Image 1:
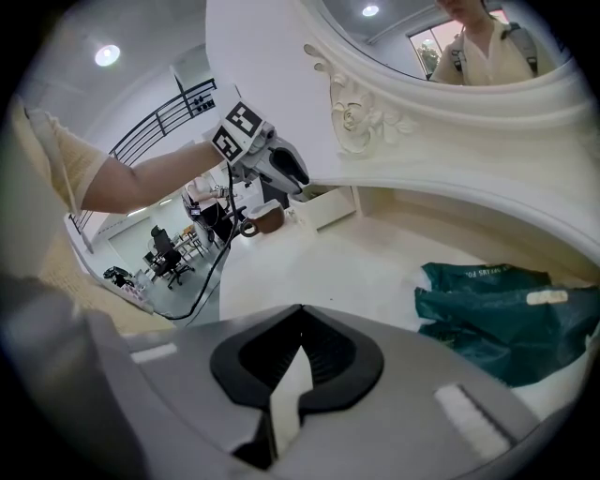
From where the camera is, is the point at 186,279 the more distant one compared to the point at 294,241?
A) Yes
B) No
A) Yes
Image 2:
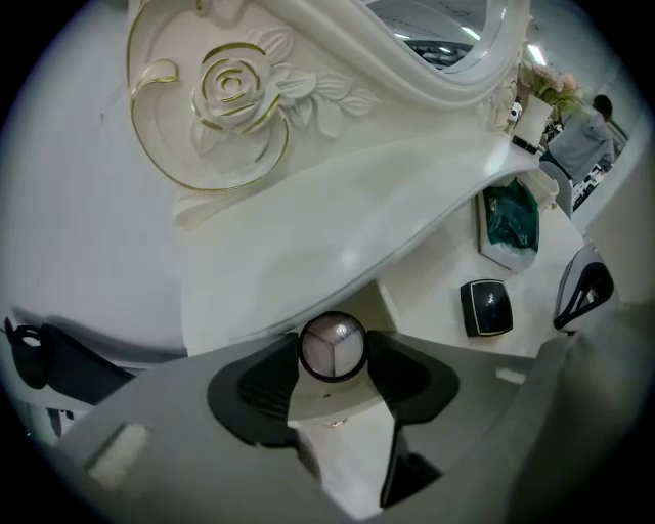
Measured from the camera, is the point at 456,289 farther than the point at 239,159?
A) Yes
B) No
A) Yes
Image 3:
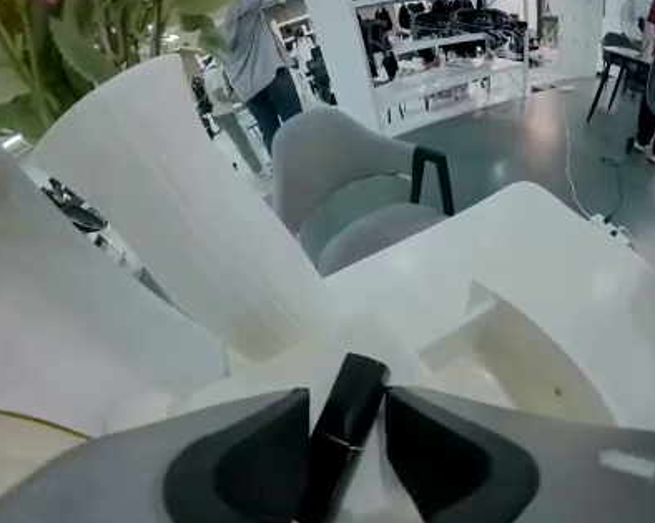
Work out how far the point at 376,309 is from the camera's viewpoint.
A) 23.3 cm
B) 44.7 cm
A) 23.3 cm
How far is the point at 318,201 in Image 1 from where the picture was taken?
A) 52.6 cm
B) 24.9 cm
B) 24.9 cm
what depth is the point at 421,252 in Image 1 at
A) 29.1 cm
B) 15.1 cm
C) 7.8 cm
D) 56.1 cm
B) 15.1 cm
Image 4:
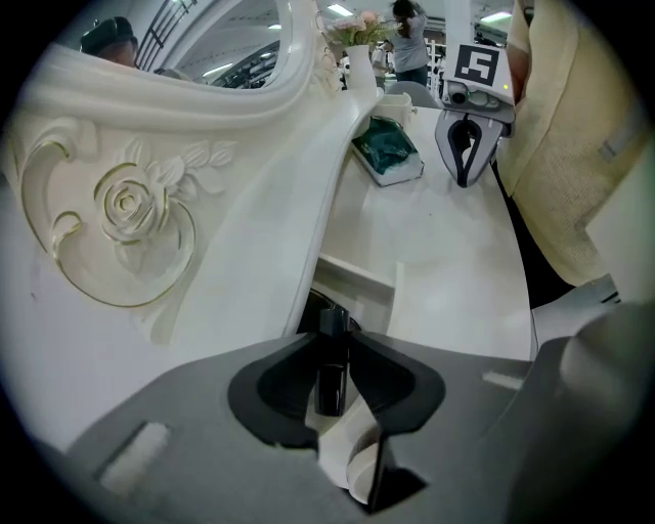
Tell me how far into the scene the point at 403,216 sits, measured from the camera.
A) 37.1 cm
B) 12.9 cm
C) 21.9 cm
C) 21.9 cm
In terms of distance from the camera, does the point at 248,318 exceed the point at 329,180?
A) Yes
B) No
B) No
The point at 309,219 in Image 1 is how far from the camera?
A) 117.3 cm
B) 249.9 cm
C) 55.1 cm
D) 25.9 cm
D) 25.9 cm
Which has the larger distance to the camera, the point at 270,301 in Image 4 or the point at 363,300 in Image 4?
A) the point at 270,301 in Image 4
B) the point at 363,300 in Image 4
B) the point at 363,300 in Image 4
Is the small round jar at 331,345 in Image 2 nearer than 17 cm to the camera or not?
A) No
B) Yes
B) Yes
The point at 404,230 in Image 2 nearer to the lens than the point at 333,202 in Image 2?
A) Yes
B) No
A) Yes
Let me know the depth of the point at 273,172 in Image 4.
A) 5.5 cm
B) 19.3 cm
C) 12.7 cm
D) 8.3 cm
B) 19.3 cm
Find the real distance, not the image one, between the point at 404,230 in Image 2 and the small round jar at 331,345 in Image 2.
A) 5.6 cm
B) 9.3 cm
B) 9.3 cm
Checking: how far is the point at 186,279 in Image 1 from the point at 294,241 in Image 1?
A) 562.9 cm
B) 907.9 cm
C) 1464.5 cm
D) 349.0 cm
D) 349.0 cm
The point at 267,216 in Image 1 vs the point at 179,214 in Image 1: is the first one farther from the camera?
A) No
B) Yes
A) No
